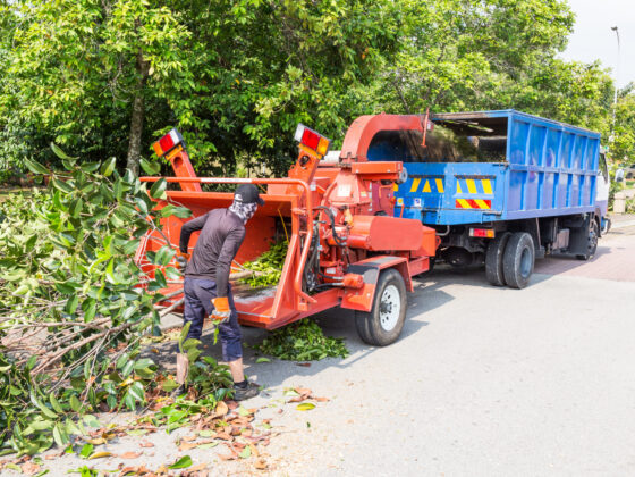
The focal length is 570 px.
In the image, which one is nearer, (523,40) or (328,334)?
(328,334)

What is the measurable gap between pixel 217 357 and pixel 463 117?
207 inches

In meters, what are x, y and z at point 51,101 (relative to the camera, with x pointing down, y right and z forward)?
(-1.87, -3.65, 7.85)

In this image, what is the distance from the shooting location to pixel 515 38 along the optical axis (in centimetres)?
1680

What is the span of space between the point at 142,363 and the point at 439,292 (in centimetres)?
579

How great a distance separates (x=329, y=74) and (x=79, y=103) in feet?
13.2

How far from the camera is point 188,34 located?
7577mm

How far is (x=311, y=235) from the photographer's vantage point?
206 inches

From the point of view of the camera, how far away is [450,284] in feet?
32.2

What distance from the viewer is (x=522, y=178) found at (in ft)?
29.1

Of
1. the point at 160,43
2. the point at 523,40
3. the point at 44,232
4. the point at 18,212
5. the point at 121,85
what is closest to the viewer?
the point at 44,232

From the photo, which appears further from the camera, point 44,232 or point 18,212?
point 18,212

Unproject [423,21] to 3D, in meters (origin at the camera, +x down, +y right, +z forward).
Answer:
(-5.67, 2.77, 15.03)

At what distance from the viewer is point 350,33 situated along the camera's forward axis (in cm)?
918

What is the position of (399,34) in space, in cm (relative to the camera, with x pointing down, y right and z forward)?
(-347, 140, 982)

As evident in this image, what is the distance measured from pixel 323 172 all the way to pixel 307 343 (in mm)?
2436

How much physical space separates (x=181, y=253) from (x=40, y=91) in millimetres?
3930

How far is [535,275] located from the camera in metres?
10.8

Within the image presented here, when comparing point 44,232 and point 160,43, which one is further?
point 160,43

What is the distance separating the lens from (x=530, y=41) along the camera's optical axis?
55.8ft

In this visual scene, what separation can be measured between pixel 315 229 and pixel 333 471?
250cm

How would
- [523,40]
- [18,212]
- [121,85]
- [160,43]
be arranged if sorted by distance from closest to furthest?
[18,212], [160,43], [121,85], [523,40]

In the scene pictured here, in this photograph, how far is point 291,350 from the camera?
588cm
